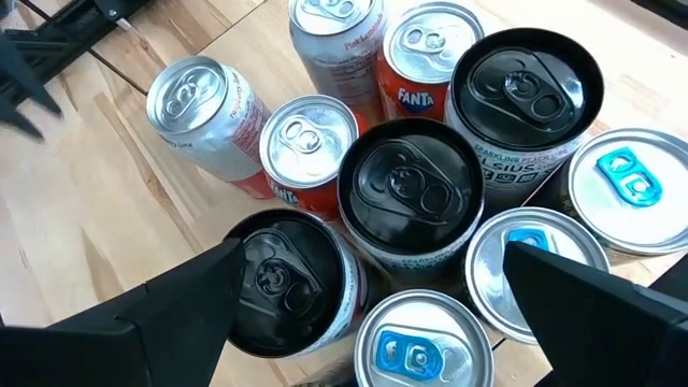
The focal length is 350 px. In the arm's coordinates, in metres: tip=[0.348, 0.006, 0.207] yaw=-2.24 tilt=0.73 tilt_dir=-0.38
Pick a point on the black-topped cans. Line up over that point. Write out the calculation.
Black-topped cans: at (409, 194)
Where the gripper would land: (392, 260)
Gap right in the picture ≈ 0.006 m
Gap up in the picture ≈ 0.024 m
Picture right, in the arm's axes = (cos(yaw), sin(yaw)) = (cos(-2.24), sin(-2.24)) = (-0.620, -0.784)
Picture up, in the arm's axes = (-sin(yaw), cos(yaw)) = (0.784, -0.620)
Move = gap right * picture right + gap up * picture up = 0.006 * (-0.620, -0.784) + 0.024 * (0.784, -0.620) = (0.015, -0.020) m
Goal = tip + move = (0.348, 0.006) + (0.015, -0.020) = (0.363, -0.014) m
Distance to move = sqrt(0.015^2 + (-0.020)^2) = 0.025 m
Lined up already (within 0.02 m)? 0.025 >= 0.02, so no
